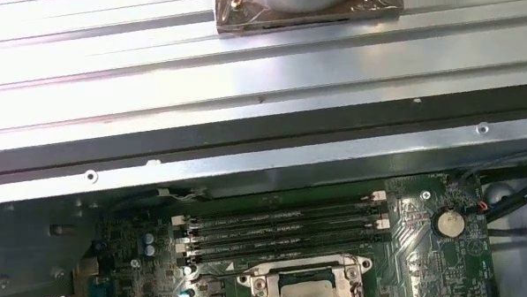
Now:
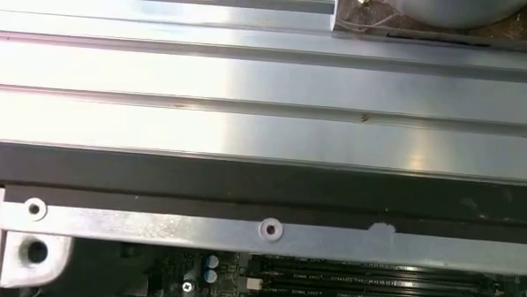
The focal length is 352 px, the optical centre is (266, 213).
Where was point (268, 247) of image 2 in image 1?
[91, 187]
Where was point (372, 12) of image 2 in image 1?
[245, 12]
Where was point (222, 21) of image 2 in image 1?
[127, 46]
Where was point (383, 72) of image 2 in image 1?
[266, 59]
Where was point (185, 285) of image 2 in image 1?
[133, 262]
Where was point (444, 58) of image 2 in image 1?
[314, 37]
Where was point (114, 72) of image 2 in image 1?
[48, 105]
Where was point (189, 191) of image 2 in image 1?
[40, 164]
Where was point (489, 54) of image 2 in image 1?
[350, 25]
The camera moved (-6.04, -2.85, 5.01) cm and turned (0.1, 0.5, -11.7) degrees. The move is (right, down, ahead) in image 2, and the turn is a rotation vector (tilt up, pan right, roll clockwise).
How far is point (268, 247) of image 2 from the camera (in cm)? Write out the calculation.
Match in image 1: (91, 187)
Lens distortion: small
Corrected for the turn = (91, 187) rotated by (-0.1, -0.5, 11.7) degrees = (96, 152)
Shift in x = 96 - 268 = -172 px
Pixels from centre = 96 - 266 = -170 px
Depth = (focal length * move right - pixels from centre * move ahead) / shift = (352 * (-6.04) - (-170) * 5.01) / (-172) = (-2126.08 - (-851.7)) / (-172) = -1274.38 / (-172) = 7.4 cm
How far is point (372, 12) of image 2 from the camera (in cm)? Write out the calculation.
Match in image 1: (245, 12)
Lens distortion: small
Corrected for the turn = (245, 12) rotated by (-0.1, -0.5, 11.7) degrees = (283, 12)
Shift in x = 283 - 372 = -89 px
Pixels from centre = 283 - 266 = 17 px
Depth = (focal length * move right - pixels from centre * move ahead) / shift = (352 * (-6.04) - 17 * 5.01) / (-89) = (-2126.08 - 85.17) / (-89) = -2211.25 / (-89) = 24.8 cm
